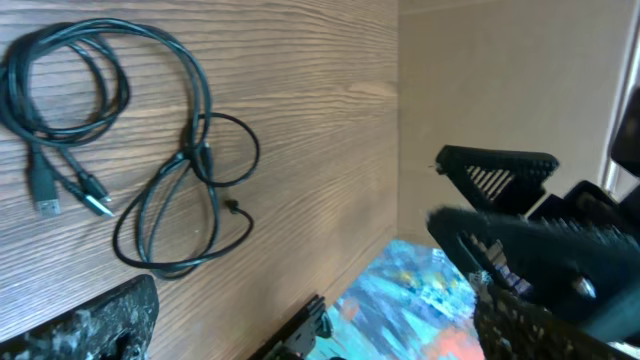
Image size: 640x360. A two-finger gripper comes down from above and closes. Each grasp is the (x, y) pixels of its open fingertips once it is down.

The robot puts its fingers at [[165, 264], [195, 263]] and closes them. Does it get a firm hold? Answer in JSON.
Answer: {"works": false, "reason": "too_narrow"}

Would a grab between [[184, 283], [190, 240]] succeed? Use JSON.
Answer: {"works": true}

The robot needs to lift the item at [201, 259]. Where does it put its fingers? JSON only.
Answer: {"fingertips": [[195, 275], [196, 245]]}

